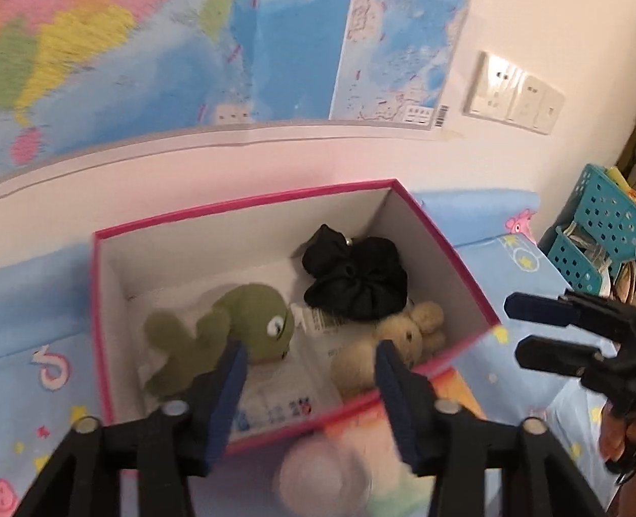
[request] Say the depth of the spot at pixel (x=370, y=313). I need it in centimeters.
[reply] 27.0 centimetres
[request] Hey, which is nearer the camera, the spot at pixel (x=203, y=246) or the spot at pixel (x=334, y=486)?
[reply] the spot at pixel (x=334, y=486)
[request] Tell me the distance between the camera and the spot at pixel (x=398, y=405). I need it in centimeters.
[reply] 8.4 centimetres
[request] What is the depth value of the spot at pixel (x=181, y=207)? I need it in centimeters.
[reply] 27.9 centimetres
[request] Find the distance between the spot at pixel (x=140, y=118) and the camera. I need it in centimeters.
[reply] 19.9 centimetres
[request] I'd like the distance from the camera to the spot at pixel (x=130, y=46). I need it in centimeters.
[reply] 15.4 centimetres
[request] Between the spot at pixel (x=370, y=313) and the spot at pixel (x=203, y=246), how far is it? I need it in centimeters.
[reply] 16.0 centimetres
